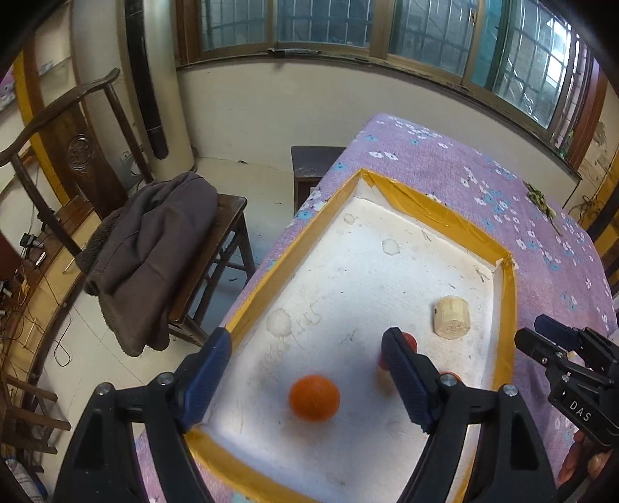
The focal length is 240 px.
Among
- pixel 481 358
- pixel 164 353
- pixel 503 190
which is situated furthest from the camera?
pixel 164 353

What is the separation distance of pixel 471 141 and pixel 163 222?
1392 millimetres

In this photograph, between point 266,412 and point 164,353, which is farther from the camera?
point 164,353

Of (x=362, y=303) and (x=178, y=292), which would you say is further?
(x=178, y=292)

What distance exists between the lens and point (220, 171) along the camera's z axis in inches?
63.59

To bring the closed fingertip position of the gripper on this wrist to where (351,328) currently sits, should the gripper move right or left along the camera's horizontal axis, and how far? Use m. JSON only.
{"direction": "right", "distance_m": 0.039}

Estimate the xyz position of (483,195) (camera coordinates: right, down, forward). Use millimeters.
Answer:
(341, -137, 349)

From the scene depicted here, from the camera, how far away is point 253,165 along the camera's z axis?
1.65 metres

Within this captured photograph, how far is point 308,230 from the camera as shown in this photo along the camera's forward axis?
0.661ft

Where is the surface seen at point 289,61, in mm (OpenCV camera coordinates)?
(-88, -1115, 936)

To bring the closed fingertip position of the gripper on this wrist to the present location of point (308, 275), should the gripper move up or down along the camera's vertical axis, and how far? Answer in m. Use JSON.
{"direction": "up", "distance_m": 0.027}

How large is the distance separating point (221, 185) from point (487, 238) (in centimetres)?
161.8

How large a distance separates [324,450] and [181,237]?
1.773 ft

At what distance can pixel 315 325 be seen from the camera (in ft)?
0.63

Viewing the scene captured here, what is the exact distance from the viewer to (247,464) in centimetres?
11.7

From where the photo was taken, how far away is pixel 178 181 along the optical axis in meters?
0.64

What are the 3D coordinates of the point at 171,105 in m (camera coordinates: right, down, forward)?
(-0.893, -1.075, 1.129)

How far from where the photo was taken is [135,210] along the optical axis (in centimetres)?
50.6

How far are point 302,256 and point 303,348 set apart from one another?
0.08 meters

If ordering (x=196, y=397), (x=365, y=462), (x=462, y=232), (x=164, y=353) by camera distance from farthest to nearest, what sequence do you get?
1. (x=164, y=353)
2. (x=462, y=232)
3. (x=365, y=462)
4. (x=196, y=397)

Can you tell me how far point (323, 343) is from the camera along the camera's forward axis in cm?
18.5

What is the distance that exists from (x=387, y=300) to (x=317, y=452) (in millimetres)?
146

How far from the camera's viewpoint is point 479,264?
0.25 m

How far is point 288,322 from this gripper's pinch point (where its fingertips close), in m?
0.06

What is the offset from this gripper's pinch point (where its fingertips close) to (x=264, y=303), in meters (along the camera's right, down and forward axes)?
(-0.032, -0.006, 0.050)

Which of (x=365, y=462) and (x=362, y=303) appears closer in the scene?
(x=365, y=462)

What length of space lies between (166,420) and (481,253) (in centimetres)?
33.3
